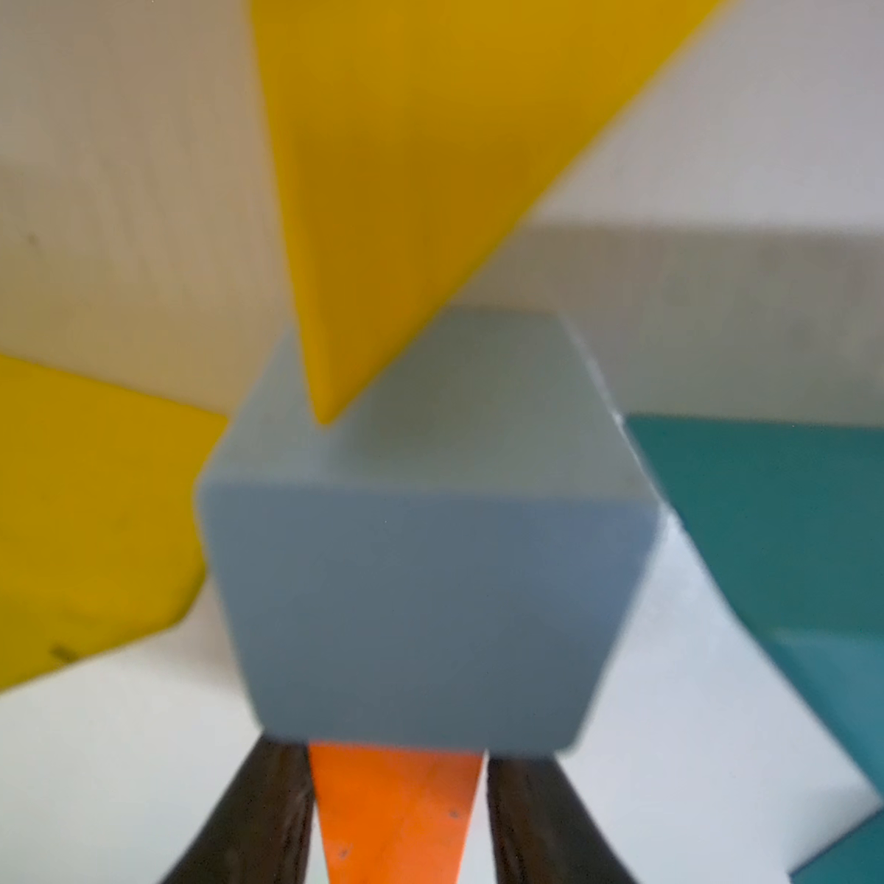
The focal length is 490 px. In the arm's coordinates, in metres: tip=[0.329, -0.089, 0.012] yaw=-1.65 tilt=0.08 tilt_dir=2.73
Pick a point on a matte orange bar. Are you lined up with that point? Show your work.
Matte orange bar: pixel (397, 810)
Going straight down, the gripper lands at: (402, 718)
Error right in the picture ≈ -0.001 m
Error up in the picture ≈ -0.005 m
Picture right, in the arm's axes = (cos(yaw), sin(yaw)) = (cos(-1.65), sin(-1.65)) = (-0.079, -0.997)
Picture up, in the arm's axes = (-sin(yaw), cos(yaw)) = (0.997, -0.079)
Move = error right × picture right + error up × picture up = -0.001 × (-0.079, -0.997) + (-0.005) × (0.997, -0.079) = (-0.005, 0.001) m
Target = tip + move = (0.329, -0.089) + (-0.005, 0.001) = (0.324, -0.088) m
Length of the move = √((-0.005)² + 0.001²) = 0.005 m
Lined up (within 0.02 m)? 0.005 < 0.02, so yes
